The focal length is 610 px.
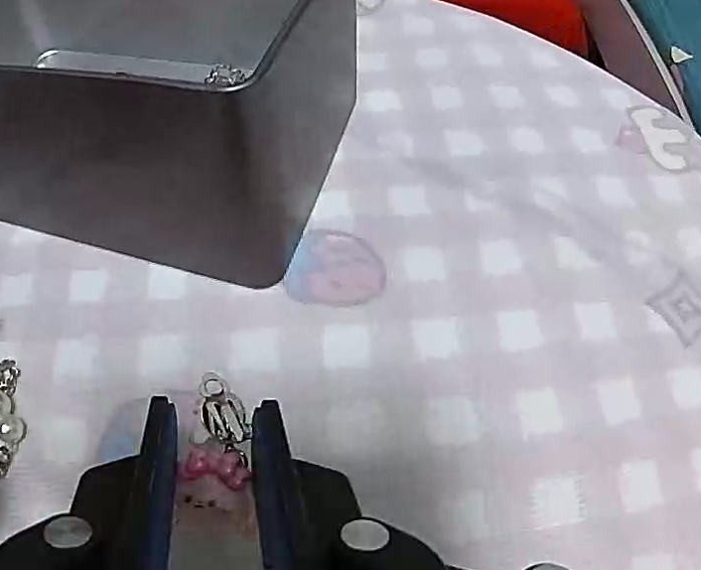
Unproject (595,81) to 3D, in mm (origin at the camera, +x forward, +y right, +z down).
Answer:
(228, 104, -80)

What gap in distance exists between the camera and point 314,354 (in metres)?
0.16

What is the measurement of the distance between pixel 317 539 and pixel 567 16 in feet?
3.51

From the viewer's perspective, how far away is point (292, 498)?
9.0 cm

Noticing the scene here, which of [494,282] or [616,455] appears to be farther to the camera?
[494,282]

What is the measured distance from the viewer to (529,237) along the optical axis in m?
0.18

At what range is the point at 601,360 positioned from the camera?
159mm

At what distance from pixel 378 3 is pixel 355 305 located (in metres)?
0.16

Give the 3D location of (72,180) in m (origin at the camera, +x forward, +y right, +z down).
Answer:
(0.150, -0.073, -0.028)

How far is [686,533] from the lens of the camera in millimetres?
132

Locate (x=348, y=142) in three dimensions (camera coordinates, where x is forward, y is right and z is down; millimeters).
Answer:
(203, 0, -48)

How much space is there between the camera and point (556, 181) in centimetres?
19.6

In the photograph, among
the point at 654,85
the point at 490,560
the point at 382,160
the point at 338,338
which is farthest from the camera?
the point at 654,85

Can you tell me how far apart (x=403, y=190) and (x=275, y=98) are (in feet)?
0.24

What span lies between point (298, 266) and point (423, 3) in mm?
154

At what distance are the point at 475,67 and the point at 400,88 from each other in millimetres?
35

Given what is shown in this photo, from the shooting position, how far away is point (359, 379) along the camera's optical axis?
15.5 cm

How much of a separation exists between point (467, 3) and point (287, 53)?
0.94 metres

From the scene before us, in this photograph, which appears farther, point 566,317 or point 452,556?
point 566,317

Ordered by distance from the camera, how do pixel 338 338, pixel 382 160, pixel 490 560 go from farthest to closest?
pixel 382 160 → pixel 338 338 → pixel 490 560

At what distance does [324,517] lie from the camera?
3.46 inches

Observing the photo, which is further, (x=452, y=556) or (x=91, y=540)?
(x=452, y=556)

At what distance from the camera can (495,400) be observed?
0.15 metres
